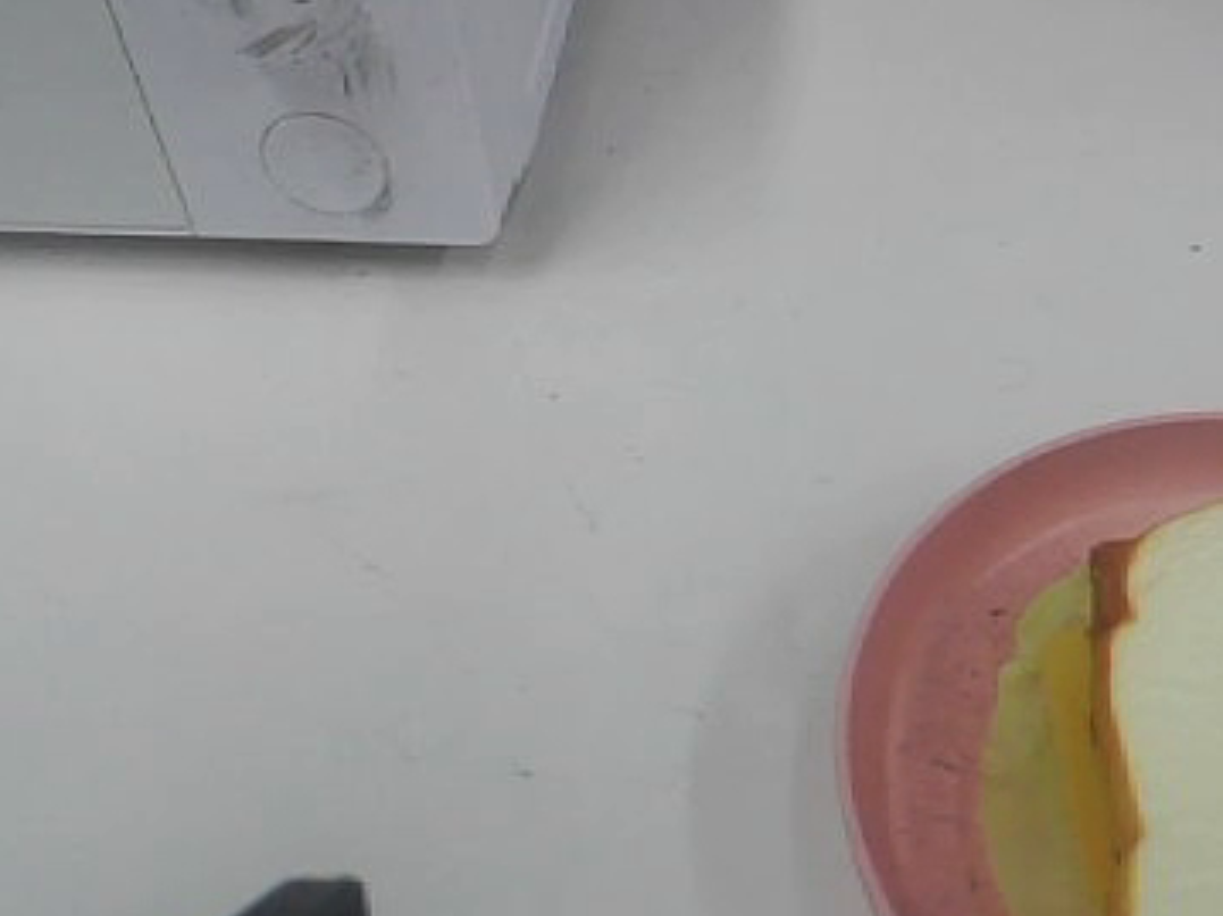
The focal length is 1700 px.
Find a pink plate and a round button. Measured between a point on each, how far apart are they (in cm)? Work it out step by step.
Pink plate: at (935, 645), depth ≈ 42.9 cm
Round button: at (328, 161), depth ≈ 49.7 cm
Difference across the image ≈ 22.1 cm
Depth difference = 49.7 − 42.9 = 6.8 cm
Straight-line distance = √(difference across the image² + depth difference²) = √(22.1² + 6.8²) = 23.1 cm
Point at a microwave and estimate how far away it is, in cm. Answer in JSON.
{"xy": [216, 22], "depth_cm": 44.5}
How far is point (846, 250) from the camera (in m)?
0.543
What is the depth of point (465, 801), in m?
0.409
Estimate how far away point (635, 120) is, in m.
0.588
